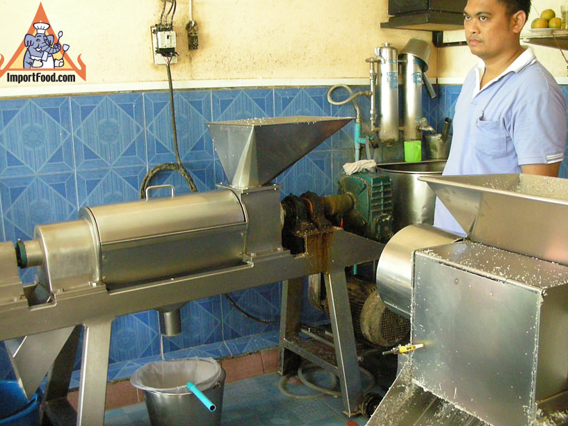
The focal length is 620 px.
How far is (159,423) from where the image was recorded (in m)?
2.66

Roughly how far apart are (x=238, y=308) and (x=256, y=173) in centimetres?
113

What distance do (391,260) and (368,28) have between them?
99.0 inches

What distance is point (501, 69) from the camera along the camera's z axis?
7.41 ft

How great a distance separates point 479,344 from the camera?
127cm

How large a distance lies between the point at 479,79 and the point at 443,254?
3.93 feet

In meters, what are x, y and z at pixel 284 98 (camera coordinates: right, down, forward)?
(0.00, -0.67, 3.59)

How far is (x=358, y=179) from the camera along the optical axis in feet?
11.1

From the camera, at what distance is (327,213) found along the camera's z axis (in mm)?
3344

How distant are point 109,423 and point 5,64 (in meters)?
1.78

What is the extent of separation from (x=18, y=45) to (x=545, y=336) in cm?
263

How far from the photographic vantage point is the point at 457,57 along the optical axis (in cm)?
400

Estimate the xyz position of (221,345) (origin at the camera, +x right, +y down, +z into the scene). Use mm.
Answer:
(-359, 759, 3542)

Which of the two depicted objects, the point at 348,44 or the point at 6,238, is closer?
the point at 6,238

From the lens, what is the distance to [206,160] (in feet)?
11.1

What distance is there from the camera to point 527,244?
4.42ft

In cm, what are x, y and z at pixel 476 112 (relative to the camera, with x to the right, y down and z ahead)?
(72, -37, 230)

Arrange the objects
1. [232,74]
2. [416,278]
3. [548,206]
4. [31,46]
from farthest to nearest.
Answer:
[232,74] > [31,46] > [416,278] > [548,206]

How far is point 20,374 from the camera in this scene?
7.65 ft

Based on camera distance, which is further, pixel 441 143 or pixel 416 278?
pixel 441 143

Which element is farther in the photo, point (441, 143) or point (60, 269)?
point (441, 143)

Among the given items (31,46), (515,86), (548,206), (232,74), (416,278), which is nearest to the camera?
(548,206)

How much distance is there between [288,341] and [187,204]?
1246mm
